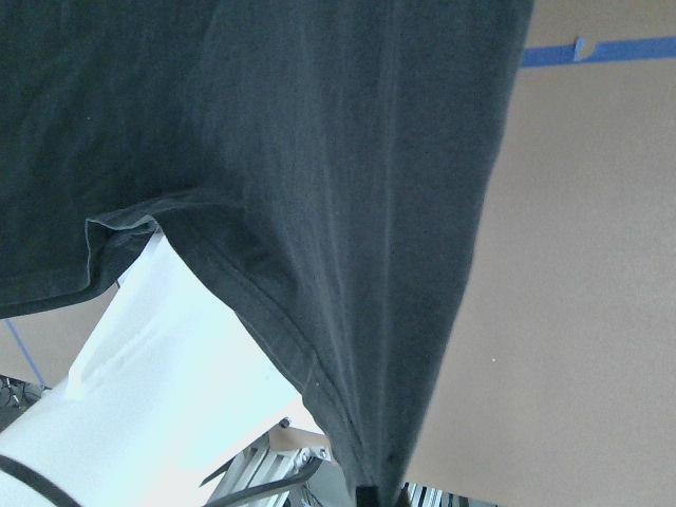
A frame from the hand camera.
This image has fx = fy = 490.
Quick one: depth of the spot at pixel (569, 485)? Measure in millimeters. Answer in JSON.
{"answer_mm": 409}
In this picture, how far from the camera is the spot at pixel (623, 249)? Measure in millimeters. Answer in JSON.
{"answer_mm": 295}
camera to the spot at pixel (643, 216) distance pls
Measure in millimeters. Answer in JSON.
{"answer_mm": 281}
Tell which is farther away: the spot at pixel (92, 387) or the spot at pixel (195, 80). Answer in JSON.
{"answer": "spot at pixel (195, 80)"}
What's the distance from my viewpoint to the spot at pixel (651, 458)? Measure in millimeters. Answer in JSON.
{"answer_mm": 365}
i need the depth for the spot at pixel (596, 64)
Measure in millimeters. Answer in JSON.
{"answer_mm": 253}
